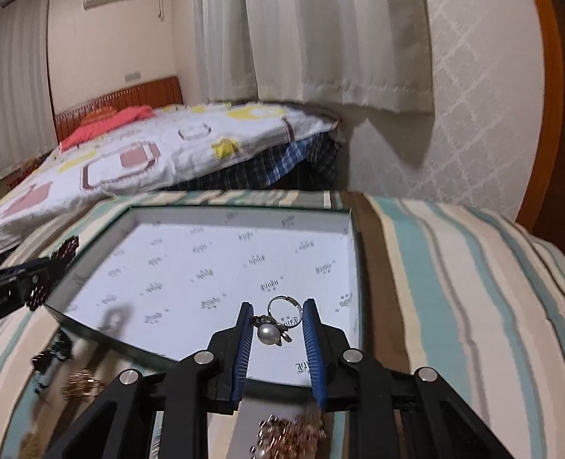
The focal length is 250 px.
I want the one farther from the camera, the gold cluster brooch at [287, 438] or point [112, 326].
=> point [112, 326]
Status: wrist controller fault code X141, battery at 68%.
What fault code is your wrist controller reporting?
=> My wrist controller is reporting fault code X141.
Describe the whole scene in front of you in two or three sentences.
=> My two dark gripper fingers are holding a small ring-like piece of jewellery with a pearl-like bead, above a white tray with a dark rim and small printed lettering. The tray sits on a striped cloth surface, with several other small ornaments scattered near it. Behind it are a bed with patterned white bedding, pale curtains and a patterned light wall.
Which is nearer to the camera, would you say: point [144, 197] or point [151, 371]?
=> point [151, 371]
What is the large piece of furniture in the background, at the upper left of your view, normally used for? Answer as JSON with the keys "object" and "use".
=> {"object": "bed", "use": "sleeping or resting on"}
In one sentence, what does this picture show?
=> It shows a gripper holding a small piece of jewellery over a white tray on a striped surface in a bedroom.
